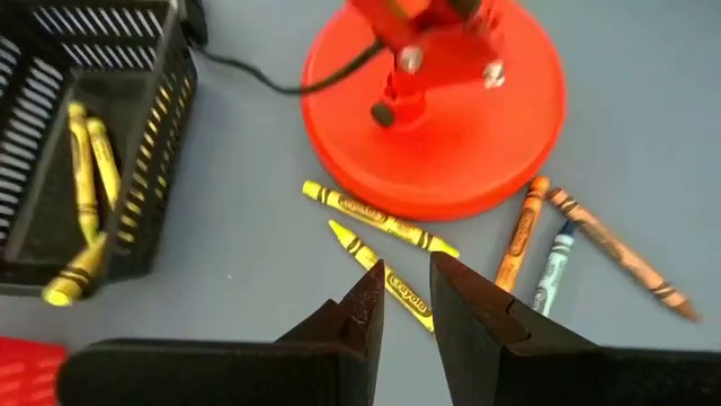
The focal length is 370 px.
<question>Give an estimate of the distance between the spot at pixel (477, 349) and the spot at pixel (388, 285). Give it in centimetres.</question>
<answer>About 12.3 centimetres.</answer>
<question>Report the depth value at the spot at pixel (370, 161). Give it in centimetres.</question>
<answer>About 18.6 centimetres.</answer>
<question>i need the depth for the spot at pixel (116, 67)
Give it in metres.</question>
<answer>About 0.230 metres.</answer>
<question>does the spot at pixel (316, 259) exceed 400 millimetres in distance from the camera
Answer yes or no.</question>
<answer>No.</answer>
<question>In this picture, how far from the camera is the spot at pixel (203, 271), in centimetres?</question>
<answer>About 20.0 centimetres.</answer>
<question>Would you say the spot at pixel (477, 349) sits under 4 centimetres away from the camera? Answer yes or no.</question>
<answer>No.</answer>
